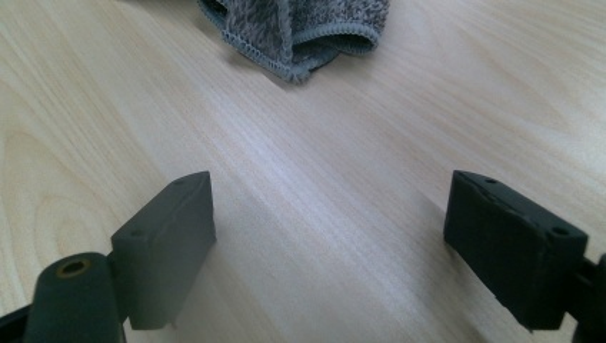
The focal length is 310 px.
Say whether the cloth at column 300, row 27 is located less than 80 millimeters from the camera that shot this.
No
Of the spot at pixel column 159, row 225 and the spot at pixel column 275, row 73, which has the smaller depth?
In the depth comparison of the spot at pixel column 159, row 225 and the spot at pixel column 275, row 73, the closer one is the spot at pixel column 159, row 225.
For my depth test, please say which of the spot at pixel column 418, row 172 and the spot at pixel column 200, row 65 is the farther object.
Looking at the spot at pixel column 418, row 172 and the spot at pixel column 200, row 65, the one further back is the spot at pixel column 200, row 65.
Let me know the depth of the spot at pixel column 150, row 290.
The spot at pixel column 150, row 290 lies at roughly 62 millimeters from the camera.
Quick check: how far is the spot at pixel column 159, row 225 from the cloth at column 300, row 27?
From the spot at pixel column 159, row 225 to the cloth at column 300, row 27 it is 106 millimeters.
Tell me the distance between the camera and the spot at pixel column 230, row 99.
The camera is separated from the spot at pixel column 230, row 99 by 132 millimeters.
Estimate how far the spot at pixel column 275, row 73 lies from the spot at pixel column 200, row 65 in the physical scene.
The Euclidean distance from the spot at pixel column 200, row 65 to the spot at pixel column 275, row 73 measures 35 millimeters.
